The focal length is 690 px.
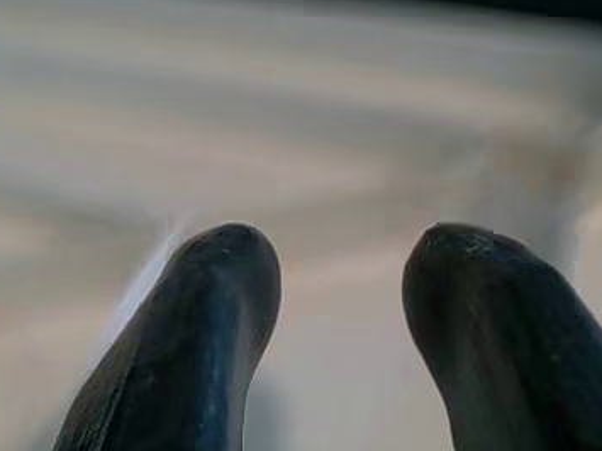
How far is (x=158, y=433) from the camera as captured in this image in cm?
6.0

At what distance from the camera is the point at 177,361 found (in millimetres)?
66

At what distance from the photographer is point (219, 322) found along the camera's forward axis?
2.84 inches

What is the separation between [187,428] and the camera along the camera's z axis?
60mm

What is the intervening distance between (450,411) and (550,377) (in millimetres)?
25

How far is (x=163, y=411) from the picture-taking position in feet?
0.201

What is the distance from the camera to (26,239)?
0.192m

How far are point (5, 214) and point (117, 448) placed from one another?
0.527 feet

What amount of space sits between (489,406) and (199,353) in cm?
3.1

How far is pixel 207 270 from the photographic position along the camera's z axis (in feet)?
0.261

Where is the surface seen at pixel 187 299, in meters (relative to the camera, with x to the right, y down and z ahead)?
(-0.012, 0.008, 0.074)

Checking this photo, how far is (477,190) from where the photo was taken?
0.183 metres

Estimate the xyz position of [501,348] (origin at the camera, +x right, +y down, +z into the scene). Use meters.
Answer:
(0.021, 0.013, 0.071)

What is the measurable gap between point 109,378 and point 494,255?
0.046 meters

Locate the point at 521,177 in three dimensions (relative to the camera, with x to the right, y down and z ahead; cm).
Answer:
(5.9, -1.3, 18.5)

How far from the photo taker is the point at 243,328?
0.077 metres
